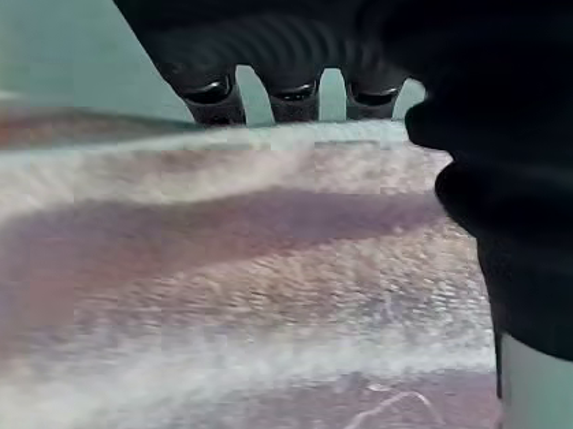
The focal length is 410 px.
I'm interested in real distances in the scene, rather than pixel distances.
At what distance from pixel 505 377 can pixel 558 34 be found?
6.3 cm

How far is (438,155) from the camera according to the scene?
0.399 ft

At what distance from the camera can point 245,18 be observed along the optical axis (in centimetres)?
8.6

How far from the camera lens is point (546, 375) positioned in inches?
2.44

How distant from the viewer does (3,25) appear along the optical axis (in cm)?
17.0

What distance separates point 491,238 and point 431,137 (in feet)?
0.061

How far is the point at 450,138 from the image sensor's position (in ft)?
0.190

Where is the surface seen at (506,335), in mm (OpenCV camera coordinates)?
(39, 22, 68)

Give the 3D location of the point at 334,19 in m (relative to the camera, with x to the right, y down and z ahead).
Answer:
(0.008, -0.034, 0.072)

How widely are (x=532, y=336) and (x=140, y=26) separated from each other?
0.099 metres

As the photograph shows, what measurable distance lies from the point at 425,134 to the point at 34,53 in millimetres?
157

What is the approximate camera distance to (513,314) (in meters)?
0.064

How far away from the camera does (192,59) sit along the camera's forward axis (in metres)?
0.104

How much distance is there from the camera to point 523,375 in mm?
68

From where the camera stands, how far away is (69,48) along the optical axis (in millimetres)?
165

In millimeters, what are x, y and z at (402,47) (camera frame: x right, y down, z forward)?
(17, -25, 60)

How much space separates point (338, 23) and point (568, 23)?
40 mm
